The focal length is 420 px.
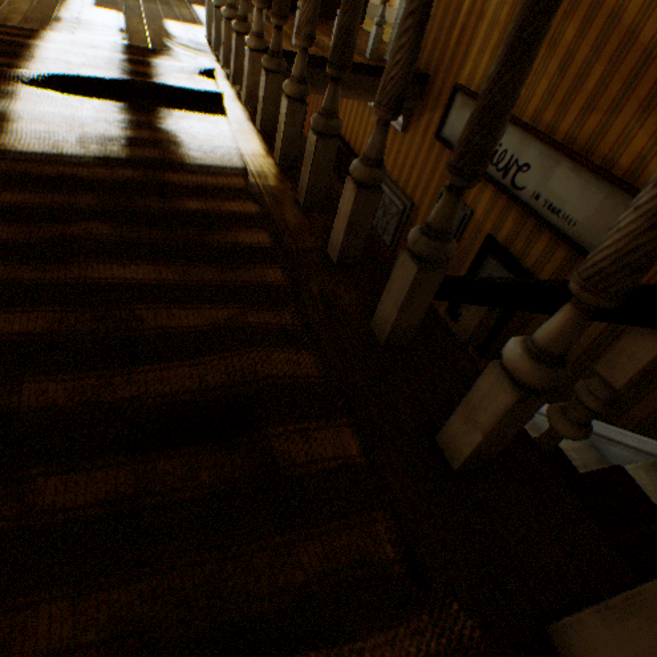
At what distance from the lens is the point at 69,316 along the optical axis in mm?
822

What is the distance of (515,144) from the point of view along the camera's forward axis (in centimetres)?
305

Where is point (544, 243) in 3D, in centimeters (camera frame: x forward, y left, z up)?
(290, -140, 55)

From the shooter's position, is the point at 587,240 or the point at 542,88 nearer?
the point at 587,240

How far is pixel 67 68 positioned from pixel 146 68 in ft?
1.25

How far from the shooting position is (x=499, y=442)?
0.78 metres

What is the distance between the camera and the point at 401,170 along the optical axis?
4.36 m

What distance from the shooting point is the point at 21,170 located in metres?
1.21

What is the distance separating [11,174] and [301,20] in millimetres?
1022

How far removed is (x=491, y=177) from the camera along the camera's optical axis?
3.25 metres

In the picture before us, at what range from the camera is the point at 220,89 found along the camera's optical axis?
228 centimetres

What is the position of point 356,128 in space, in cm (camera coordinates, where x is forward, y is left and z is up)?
(517, -31, 235)

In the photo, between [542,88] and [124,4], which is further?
[124,4]

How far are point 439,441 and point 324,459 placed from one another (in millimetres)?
262

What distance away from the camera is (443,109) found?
3750 millimetres

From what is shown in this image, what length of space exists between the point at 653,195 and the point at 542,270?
264cm

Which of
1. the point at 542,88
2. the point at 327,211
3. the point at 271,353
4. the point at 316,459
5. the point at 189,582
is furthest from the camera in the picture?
the point at 542,88

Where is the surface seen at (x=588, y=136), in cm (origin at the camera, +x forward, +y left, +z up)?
(262, -149, 110)

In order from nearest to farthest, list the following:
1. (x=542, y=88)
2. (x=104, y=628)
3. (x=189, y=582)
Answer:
(x=104, y=628) < (x=189, y=582) < (x=542, y=88)

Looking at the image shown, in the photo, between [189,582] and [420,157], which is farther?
[420,157]

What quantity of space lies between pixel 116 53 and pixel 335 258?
1.92m

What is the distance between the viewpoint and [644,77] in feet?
7.70

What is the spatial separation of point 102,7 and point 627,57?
3.43m
